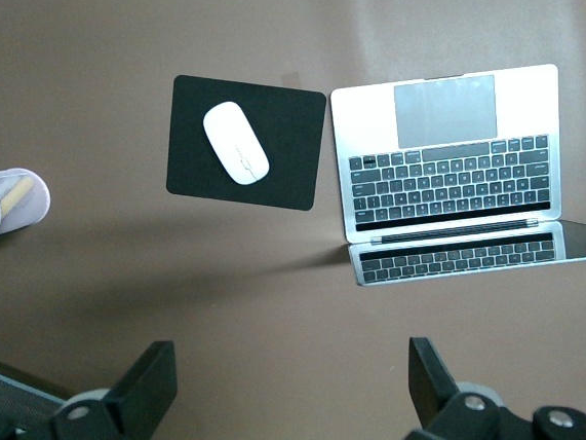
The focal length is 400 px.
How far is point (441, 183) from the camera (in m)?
0.543
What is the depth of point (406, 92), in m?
0.525
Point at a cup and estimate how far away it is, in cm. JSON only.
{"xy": [18, 195], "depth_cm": 50.2}
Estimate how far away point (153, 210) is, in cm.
55.5
